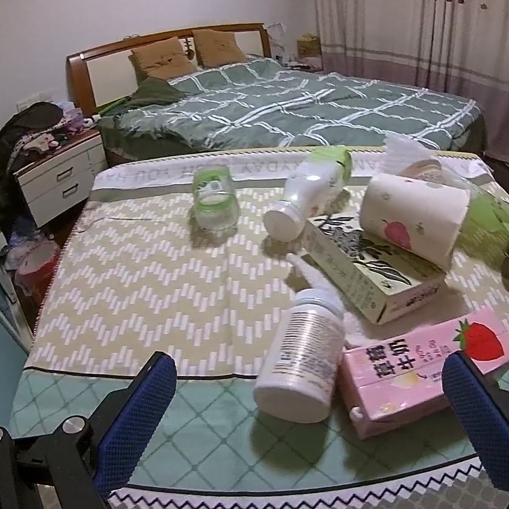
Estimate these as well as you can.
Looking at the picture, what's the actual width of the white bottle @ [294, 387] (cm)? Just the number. 4
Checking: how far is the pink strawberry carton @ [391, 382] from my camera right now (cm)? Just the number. 18
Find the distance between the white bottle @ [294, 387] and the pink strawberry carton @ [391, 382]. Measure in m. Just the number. 0.06
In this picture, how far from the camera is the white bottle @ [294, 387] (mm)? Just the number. 166
